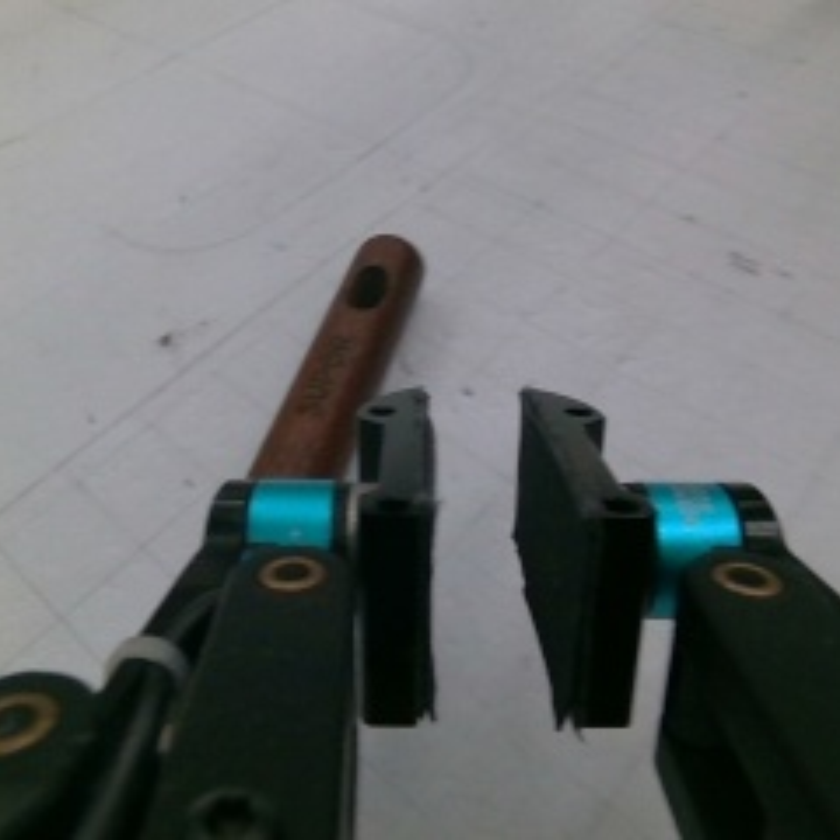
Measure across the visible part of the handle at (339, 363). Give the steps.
Real size ≈ 1.7 cm
Opposite edges: (308, 348), (380, 383)
Size in the image = sqrt((380 - 308)^2 + (383 - 348)^2) = 80 px
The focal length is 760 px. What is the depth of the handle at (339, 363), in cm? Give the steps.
Depth = focal length * real size / size in the image = 760 * 1.7 / 80 = 16.1 cm
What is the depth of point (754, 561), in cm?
6.9
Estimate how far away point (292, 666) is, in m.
0.058
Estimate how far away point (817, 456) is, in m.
0.158
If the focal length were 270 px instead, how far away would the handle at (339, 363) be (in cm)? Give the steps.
Depth = focal length * real size / size in the image = 270 * 1.7 / 80 = 5.7 cm
